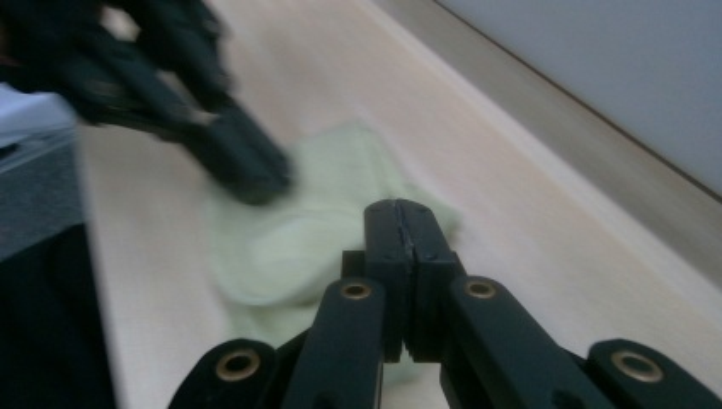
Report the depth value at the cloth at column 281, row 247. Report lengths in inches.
Maybe 6.0 in.
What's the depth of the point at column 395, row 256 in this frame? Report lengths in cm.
The point at column 395, row 256 sits about 7.4 cm away.
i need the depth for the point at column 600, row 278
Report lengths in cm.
The camera is 14.1 cm from the point at column 600, row 278.
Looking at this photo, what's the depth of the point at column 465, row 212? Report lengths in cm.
It's about 16.0 cm away.
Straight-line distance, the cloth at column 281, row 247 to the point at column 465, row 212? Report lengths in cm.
Roughly 8.0 cm in a straight line.
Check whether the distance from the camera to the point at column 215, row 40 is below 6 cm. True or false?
false
